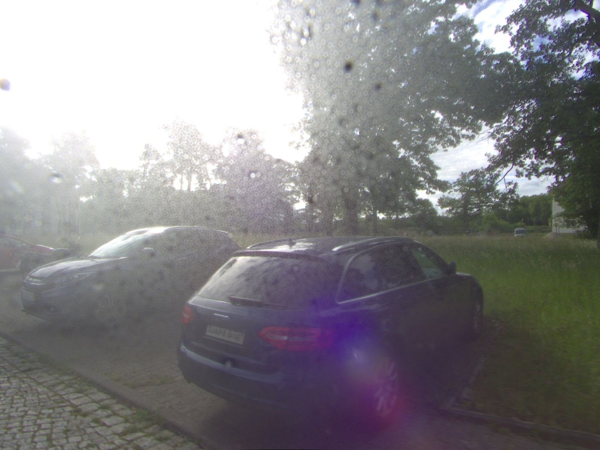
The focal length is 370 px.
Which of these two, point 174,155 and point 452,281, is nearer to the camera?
point 452,281

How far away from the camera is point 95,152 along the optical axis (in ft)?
187

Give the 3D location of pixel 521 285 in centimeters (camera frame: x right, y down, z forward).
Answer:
(378, 99, 646)

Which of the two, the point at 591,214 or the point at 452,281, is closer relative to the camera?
the point at 452,281

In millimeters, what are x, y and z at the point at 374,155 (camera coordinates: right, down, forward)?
(6570, -5860, 32945)

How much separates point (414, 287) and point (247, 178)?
6627 cm

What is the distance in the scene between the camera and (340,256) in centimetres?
291

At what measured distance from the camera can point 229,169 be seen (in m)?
62.7

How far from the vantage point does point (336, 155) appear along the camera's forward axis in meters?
24.3

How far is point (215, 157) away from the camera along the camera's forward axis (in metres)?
64.0

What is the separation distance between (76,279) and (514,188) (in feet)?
57.2

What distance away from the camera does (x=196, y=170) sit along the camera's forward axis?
6490 cm

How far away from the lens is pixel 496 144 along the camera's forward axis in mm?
20942

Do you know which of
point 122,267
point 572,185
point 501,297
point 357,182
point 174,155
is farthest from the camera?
point 174,155

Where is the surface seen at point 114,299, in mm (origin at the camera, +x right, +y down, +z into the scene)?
(-3020, 1154, 5830)

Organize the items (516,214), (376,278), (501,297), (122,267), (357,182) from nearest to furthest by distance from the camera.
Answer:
(376,278) < (122,267) < (501,297) < (516,214) < (357,182)

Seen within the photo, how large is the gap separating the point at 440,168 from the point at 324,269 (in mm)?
27788

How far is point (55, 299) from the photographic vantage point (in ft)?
17.3

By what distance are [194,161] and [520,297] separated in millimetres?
62776

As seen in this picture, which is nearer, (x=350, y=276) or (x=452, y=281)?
(x=350, y=276)

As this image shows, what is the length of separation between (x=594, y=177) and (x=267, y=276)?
44.9m

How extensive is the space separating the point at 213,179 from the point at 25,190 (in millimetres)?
31976

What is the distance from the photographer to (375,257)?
3.27 meters
